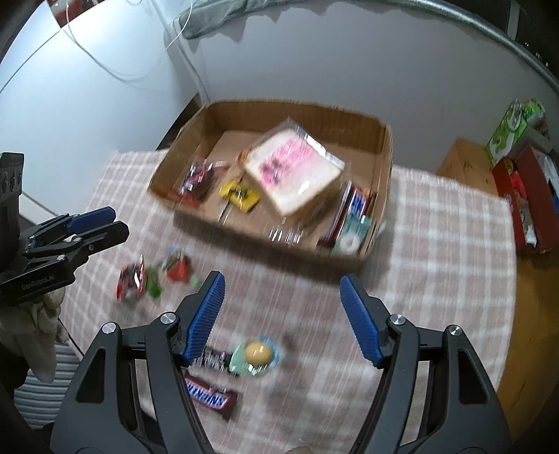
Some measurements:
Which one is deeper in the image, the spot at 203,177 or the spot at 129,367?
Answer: spot at 203,177
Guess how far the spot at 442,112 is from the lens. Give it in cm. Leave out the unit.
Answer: 47.5
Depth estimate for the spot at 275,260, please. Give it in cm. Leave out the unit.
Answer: 23.1
